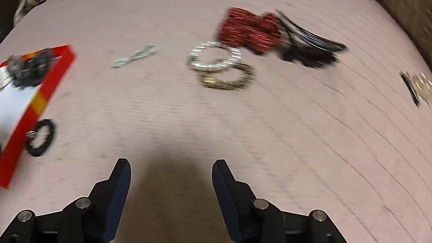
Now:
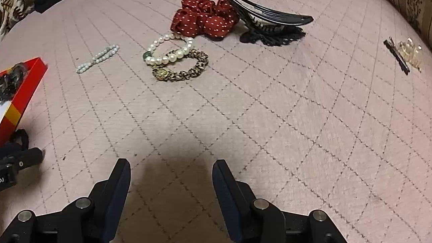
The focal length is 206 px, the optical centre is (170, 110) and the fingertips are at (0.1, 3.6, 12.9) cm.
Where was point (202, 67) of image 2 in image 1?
[249, 79]
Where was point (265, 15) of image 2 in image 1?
[305, 38]
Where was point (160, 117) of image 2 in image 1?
[210, 124]
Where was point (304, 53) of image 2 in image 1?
[336, 78]
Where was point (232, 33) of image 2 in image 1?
[273, 49]
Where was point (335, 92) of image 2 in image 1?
[361, 117]
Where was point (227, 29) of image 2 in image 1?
[270, 45]
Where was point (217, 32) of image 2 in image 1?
[260, 47]
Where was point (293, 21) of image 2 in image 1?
[330, 48]
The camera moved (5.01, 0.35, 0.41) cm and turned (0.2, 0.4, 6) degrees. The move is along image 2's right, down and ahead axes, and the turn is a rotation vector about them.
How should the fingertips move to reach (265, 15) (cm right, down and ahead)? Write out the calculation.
Match in image 1: (305, 38)
Lens distortion: too large to triangulate
Depth by eye ≈ 20.2 cm
Right of the camera ≈ 10.9 cm
Down from the camera ≈ -10.9 cm
Offset = (right, down, depth) - fingertips = (10.9, -10.9, 20.2) - (0.1, 3.6, 12.9) = (10.8, -14.5, 7.3) cm
Would the fingertips close on that exact spot? no
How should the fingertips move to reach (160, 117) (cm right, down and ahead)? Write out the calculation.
Match in image 1: (210, 124)
Lens distortion: small
Corrected for the turn = (210, 124) rotated by (-0.2, -0.4, -6) degrees = (210, 121)
Disparity in x = 210 - 160 = 50 px
Pixels from centre = 210 - 170 = 40 px
Depth = (focal length × move right - pixels from centre × move ahead) / disparity = (206 × 5.01 - 40 × 0.41) / 50 = (1032.06 - 16.4) / 50 = 1015.66 / 50 = 20.3 cm
Right of the camera = (x - centre x) × depth / focal length = (160 - 170) × 20.3 / 206 = -1.0 cm
Down from the camera = (y - centre y) × depth / focal length = (117 - 110) × 20.3 / 206 = 0.7 cm
Offset = (right, down, depth) - fingertips = (-1.0, 0.7, 20.3) - (0.1, 3.6, 12.9) = (-1.1, -2.9, 7.4) cm
Would the fingertips close on that exact spot? no
